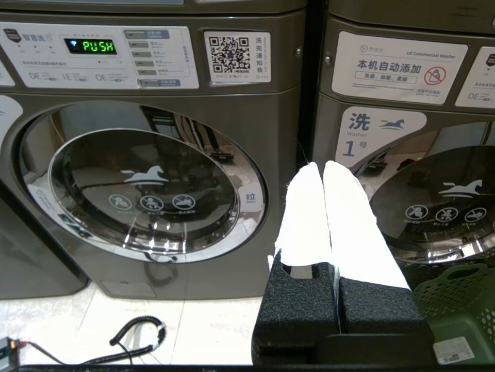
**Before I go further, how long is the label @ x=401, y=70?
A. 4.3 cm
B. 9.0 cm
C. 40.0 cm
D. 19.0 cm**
D.

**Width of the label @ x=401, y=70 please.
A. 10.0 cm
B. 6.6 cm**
A.

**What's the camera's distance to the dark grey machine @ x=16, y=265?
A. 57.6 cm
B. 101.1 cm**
B.

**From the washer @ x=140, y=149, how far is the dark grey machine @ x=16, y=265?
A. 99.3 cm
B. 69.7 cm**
B.

